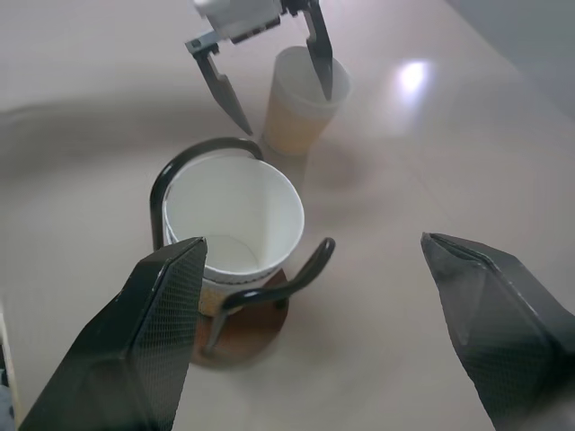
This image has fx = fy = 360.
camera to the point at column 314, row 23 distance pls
262 millimetres.
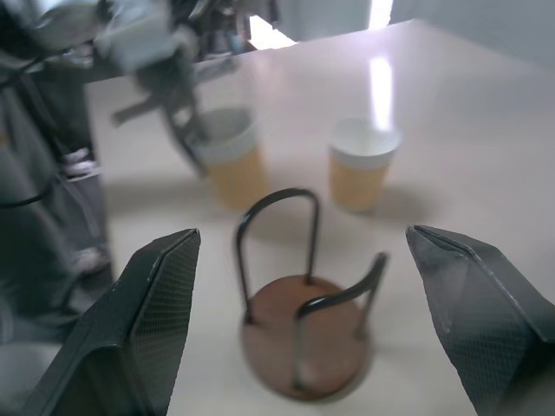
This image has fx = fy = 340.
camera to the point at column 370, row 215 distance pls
371 millimetres.
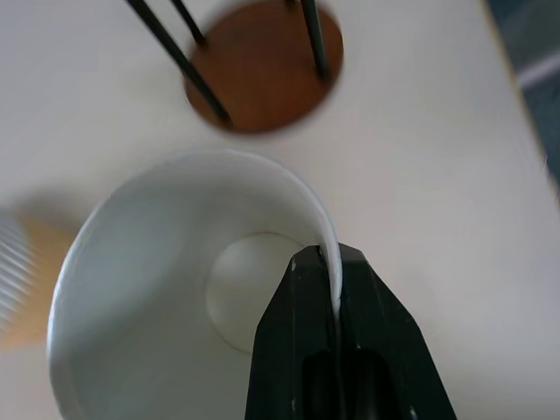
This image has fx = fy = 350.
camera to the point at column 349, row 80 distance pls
208 millimetres.
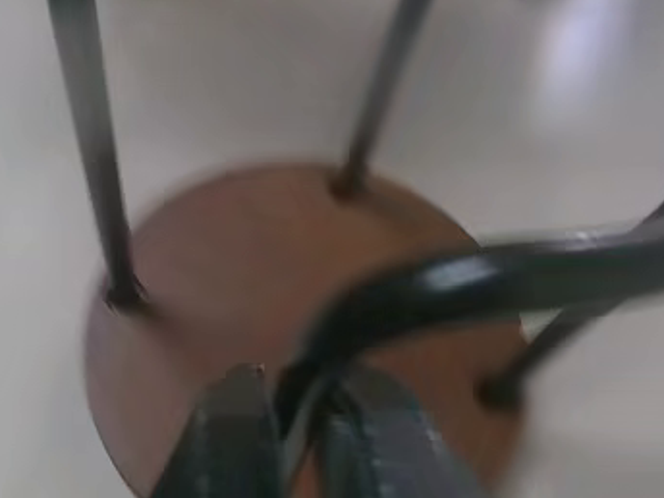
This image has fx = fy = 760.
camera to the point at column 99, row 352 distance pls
174 millimetres.
